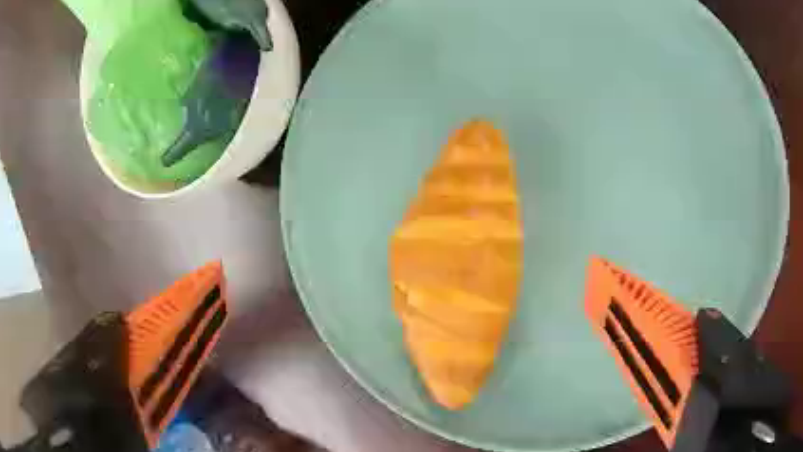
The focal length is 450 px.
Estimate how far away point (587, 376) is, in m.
0.211
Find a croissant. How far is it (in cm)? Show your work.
Position in the image: (456, 244)
Opposite edges: (455, 131), (455, 407)
Size in the image = 407 - 131 = 276 px
Actual size ~ 13.5 cm
Depth = focal length * actual size / size in the image = 450 * 13.5 / 276 = 22.0 cm
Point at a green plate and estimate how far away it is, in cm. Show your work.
Position in the image: (634, 113)
Opposite edges: (343, 361), (719, 24)
Size in the image = sqrt((719 - 343)**2 + (361 - 24)**2) = 505 px
Actual size ~ 25.0 cm
Depth = focal length * actual size / size in the image = 450 * 25.0 / 505 = 22.3 cm
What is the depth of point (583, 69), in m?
0.221
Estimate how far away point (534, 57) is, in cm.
23.2
